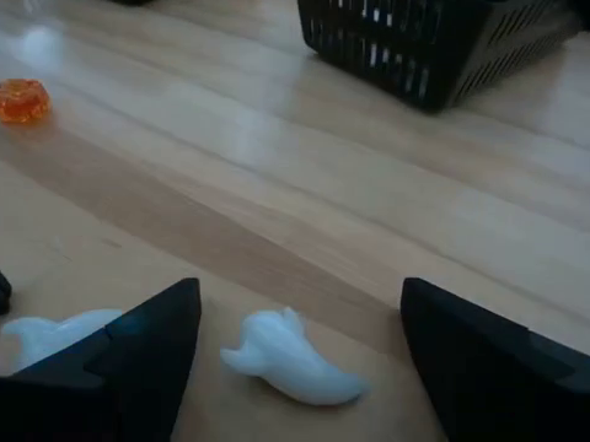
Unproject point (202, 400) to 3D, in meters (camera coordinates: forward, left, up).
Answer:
(0.094, 0.022, -0.043)

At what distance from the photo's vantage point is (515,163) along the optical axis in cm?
16.3

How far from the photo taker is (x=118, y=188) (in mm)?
142

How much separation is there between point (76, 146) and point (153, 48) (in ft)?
0.30

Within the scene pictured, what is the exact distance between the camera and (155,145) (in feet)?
0.53

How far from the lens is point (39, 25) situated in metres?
0.24

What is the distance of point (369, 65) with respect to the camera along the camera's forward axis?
190 mm

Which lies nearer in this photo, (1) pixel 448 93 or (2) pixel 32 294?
(2) pixel 32 294

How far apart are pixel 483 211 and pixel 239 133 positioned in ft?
0.32

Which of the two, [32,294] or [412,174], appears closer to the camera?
[32,294]

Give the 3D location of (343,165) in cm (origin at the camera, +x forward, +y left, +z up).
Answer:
(15.8, -1.8, 2.2)

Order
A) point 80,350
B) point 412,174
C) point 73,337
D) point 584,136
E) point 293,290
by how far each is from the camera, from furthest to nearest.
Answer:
point 584,136
point 412,174
point 293,290
point 73,337
point 80,350

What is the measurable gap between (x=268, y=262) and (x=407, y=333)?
4.5 cm

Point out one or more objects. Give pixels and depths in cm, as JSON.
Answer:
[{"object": "white ghost-shaped trinket", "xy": [289, 356], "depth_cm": 9.7}]

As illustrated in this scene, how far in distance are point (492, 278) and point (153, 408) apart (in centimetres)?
10.2

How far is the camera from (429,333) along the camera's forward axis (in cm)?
9.3

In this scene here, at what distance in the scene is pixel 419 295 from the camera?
9.6 centimetres

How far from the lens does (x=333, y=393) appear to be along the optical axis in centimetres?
9.4
